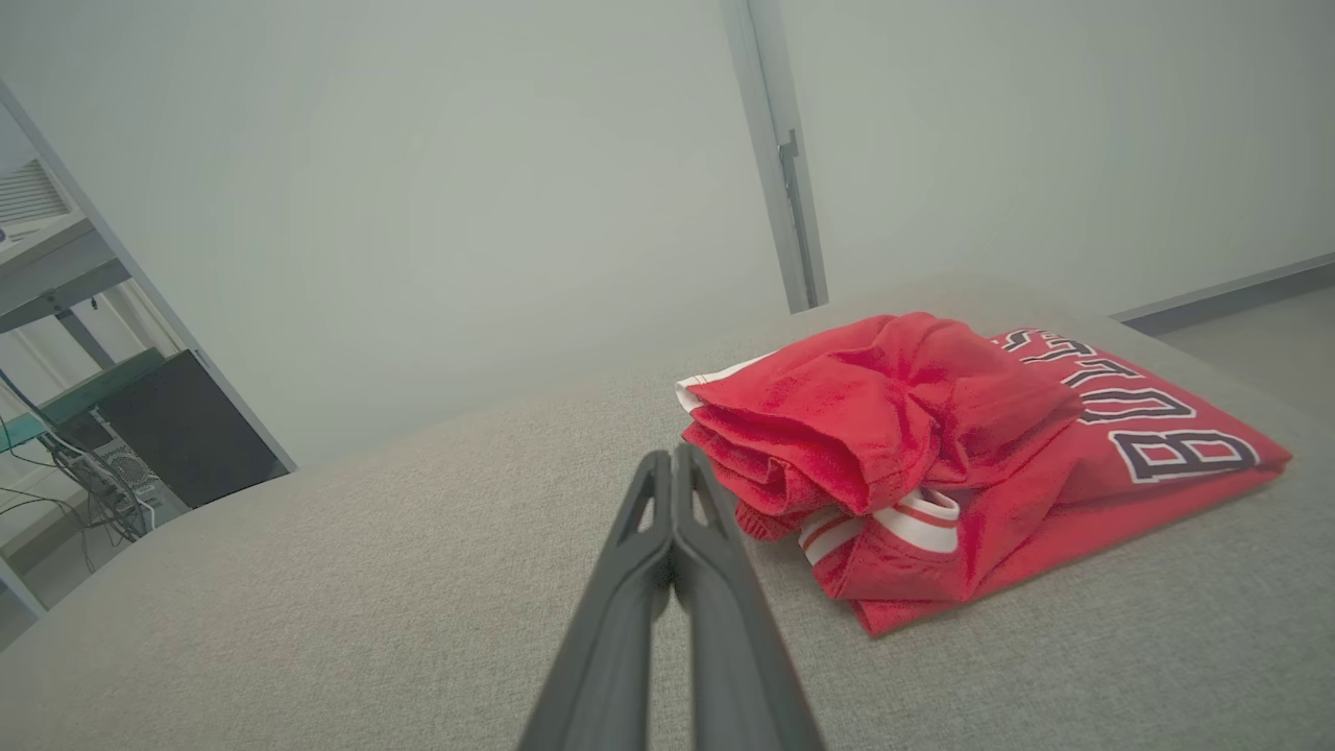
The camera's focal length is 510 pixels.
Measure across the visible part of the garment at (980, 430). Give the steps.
Real size: about 13.6 cm
Edges: (939, 318), (1034, 575)
Size in pixels = sqrt((1034 - 939)^2 + (575 - 318)^2) = 274 px
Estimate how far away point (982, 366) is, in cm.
24.4
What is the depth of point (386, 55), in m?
0.662
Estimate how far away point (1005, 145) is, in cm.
70.9
